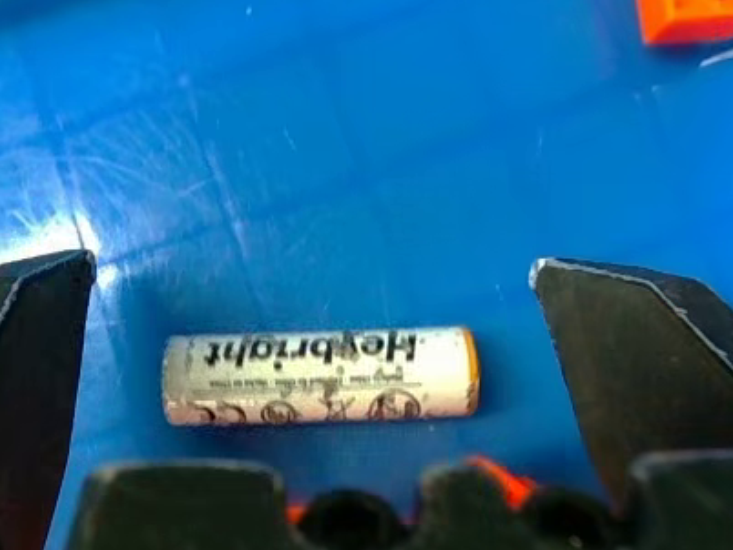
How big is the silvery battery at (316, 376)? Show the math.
Physical size ≈ 4.6 cm
Endpoints: (160, 382), (479, 371)
Apparent size = √((479 − 160)² + (382 − 371)²) = 319 px
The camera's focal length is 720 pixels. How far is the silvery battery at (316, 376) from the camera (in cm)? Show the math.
Depth = focal length × physical size ÷ apparent size = 720 × 4.6 ÷ 319 = 10.4 cm
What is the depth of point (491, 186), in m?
0.117
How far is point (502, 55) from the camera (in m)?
0.121
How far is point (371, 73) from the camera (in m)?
0.121
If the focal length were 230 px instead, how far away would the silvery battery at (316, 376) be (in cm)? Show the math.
Depth = focal length × physical size ÷ apparent size = 230 × 4.6 ÷ 319 = 3.3 cm
